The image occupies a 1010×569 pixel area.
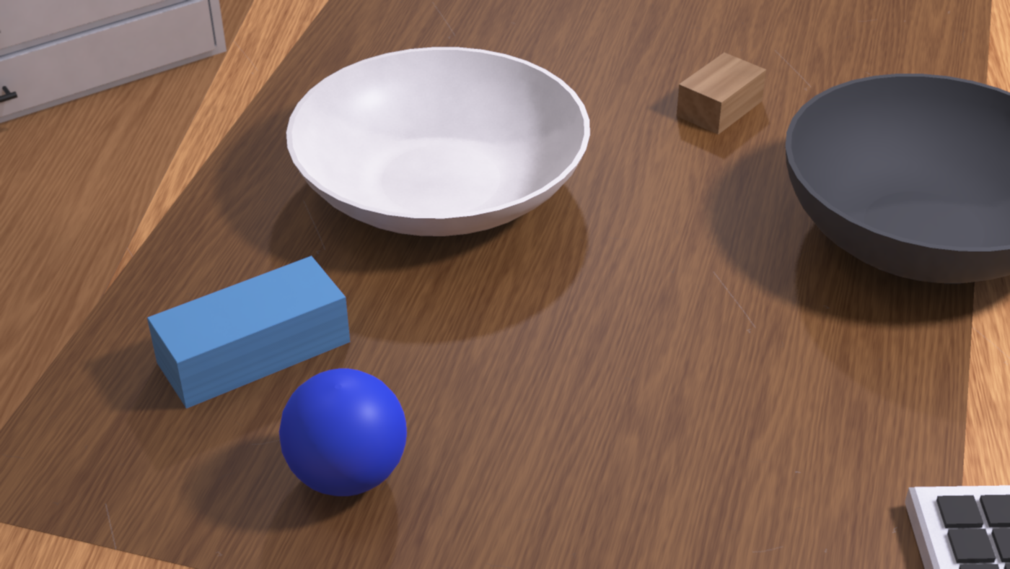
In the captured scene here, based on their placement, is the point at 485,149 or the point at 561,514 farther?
the point at 485,149

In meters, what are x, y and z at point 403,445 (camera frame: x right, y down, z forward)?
(-0.045, 0.072, 0.644)

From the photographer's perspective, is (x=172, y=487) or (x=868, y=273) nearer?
(x=172, y=487)

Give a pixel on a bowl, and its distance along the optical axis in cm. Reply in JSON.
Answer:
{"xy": [908, 174], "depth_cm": 83.3}

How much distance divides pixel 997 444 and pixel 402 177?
1.174 feet

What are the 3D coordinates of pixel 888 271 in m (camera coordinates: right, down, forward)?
(0.199, -0.007, 0.751)

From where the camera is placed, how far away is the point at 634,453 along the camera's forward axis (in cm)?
67.6

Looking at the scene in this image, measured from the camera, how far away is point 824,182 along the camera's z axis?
0.81 metres

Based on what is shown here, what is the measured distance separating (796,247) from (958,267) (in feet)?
0.33

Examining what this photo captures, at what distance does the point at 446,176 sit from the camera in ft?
2.75

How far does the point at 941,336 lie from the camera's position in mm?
737

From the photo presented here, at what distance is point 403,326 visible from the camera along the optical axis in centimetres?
74.5

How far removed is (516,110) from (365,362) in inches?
8.48

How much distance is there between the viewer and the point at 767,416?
69.4 centimetres

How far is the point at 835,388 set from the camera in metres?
0.71

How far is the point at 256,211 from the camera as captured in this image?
81.9cm

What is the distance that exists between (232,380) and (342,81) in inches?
8.98
